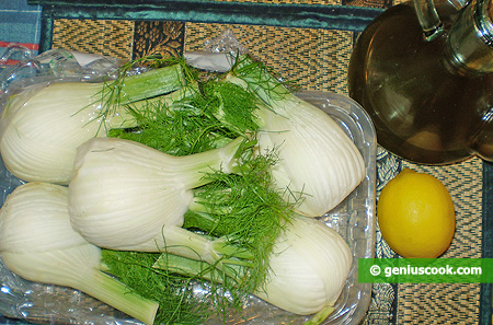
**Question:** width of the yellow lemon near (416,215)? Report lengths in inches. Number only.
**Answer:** 2.5

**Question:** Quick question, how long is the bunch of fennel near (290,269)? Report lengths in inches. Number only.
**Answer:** 6.1

